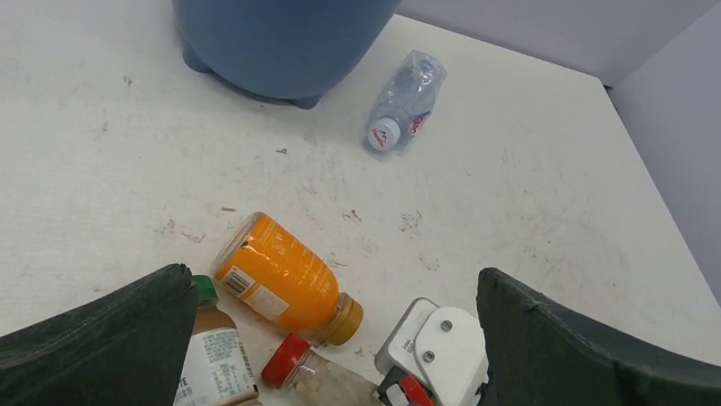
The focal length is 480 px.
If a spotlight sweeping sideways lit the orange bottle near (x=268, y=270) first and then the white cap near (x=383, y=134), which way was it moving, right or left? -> Right
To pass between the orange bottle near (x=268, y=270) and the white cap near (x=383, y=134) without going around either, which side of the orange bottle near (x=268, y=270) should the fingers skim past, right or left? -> Right
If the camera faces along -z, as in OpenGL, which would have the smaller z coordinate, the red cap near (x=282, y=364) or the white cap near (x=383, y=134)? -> The white cap
